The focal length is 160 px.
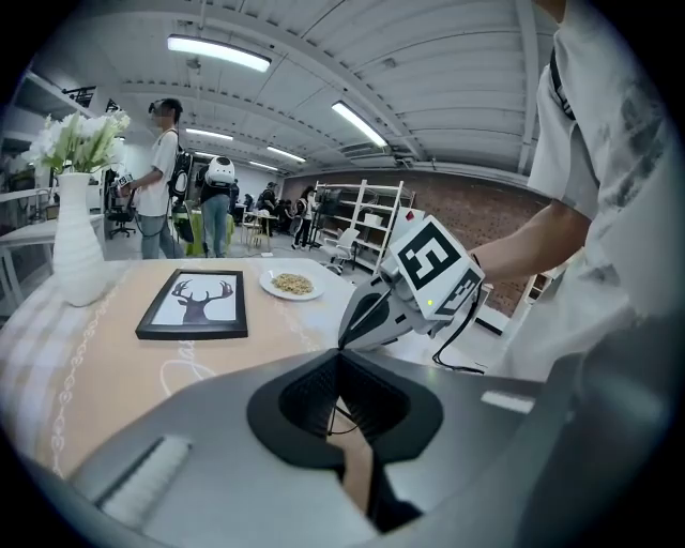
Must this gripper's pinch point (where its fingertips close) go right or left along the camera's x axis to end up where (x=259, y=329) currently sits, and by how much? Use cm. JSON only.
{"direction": "left", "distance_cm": 12.3}

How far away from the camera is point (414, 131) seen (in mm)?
2223

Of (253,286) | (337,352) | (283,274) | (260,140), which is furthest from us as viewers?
(260,140)

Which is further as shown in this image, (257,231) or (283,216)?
(283,216)

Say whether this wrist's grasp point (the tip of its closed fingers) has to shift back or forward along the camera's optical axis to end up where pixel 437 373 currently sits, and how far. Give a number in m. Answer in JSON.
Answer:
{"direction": "back", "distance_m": 0.050}

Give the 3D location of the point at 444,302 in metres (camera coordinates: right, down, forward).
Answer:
(0.096, 0.029, 0.124)

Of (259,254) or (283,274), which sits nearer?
(283,274)

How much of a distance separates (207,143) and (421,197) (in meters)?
6.723

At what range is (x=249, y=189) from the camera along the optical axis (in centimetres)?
518.3

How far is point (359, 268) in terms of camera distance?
3.648m

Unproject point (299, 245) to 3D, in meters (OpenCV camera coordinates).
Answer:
(-0.936, -0.599, 4.021)

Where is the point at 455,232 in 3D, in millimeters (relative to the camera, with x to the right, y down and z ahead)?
(2282, -692, 2612)

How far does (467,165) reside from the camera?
217.2 cm

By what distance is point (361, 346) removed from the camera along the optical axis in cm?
19.1

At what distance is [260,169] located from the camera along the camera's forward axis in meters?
5.161

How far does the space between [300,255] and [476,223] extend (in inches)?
142.56

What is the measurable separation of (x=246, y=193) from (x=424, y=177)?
570.7 cm

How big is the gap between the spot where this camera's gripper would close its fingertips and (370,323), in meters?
0.097

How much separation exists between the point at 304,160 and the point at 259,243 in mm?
3345

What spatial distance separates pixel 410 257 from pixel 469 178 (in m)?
3.782

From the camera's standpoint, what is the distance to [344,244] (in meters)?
3.026

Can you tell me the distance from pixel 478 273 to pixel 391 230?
3237 mm

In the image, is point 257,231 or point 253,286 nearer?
point 253,286

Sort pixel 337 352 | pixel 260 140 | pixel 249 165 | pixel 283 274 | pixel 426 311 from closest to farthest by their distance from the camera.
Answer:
1. pixel 337 352
2. pixel 426 311
3. pixel 283 274
4. pixel 260 140
5. pixel 249 165

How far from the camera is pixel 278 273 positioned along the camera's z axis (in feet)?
1.318

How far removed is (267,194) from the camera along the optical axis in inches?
156.62

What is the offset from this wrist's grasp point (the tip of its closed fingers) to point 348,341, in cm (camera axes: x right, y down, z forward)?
(0.9, 4.5, 9.5)
